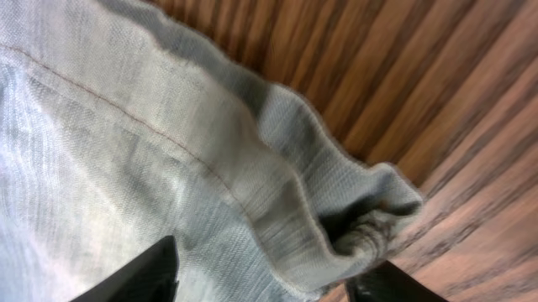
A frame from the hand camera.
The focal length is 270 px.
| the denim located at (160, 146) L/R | left |
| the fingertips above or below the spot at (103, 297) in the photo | above |
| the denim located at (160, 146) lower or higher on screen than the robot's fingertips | higher |
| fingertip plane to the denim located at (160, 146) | 11 millimetres |
